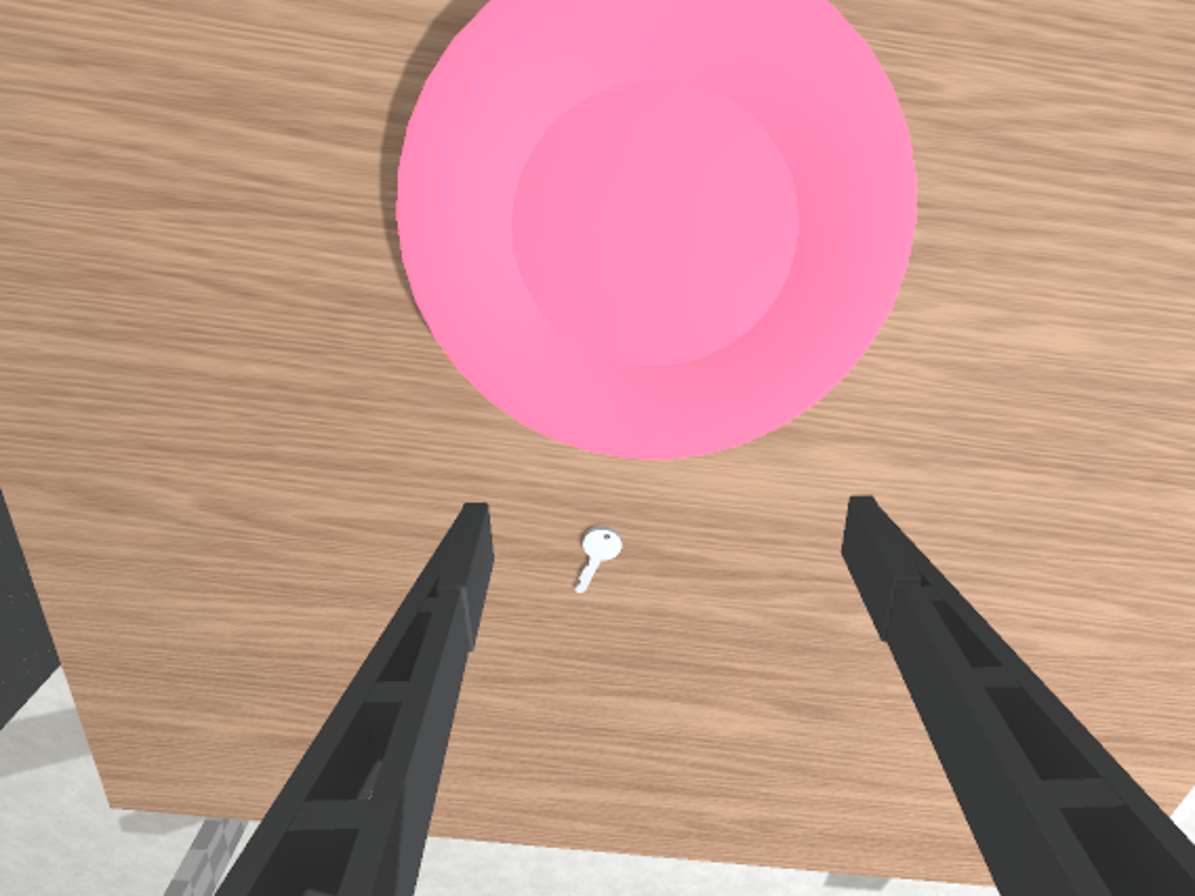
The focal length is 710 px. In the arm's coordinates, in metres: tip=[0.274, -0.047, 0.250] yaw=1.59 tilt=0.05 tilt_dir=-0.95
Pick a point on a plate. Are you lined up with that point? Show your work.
Plate: at (657, 198)
Where the gripper would land: (653, 228)
Gap right in the picture ≈ 0.002 m
Gap up in the picture ≈ 0.014 m
Picture right, in the arm's axes = (cos(yaw), sin(yaw)) = (cos(1.59), sin(1.59)) = (-0.019, 1.000)
Picture up, in the arm's axes = (-sin(yaw), cos(yaw)) = (-1.000, -0.019)
Move = gap right · picture right + gap up · picture up = 0.002 · (-0.019, 1.000) + 0.014 · (-1.000, -0.019) = (-0.014, 0.002) m
New position = tip + move = (0.274, -0.047) + (-0.014, 0.002) = (0.260, -0.045) m
Distance to move = √((-0.014)² + 0.002²) = 0.014 m
Lined up (within 0.02 m)? 0.014 < 0.02, so yes
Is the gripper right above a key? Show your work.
Key: at (598, 552)
Where the gripper would land: (653, 228)
Gap right in the picture ≈ -0.031 m
Gap up in the picture ≈ -0.203 m
Picture right, in the arm's axes = (cos(yaw), sin(yaw)) = (cos(1.59), sin(1.59)) = (-0.019, 1.000)
Picture up, in the arm's axes = (-sin(yaw), cos(yaw)) = (-1.000, -0.019)
Move = gap right · picture right + gap up · picture up = -0.031 · (-0.019, 1.000) + (-0.203) · (-1.000, -0.019) = (0.204, -0.027) m
New position = tip + move = (0.274, -0.047) + (0.204, -0.027) = (0.478, -0.074) m
Distance to move = √(0.204² + (-0.027)²) = 0.206 m
Lined up (within 0.02 m)? 0.206 ≥ 0.02, so no
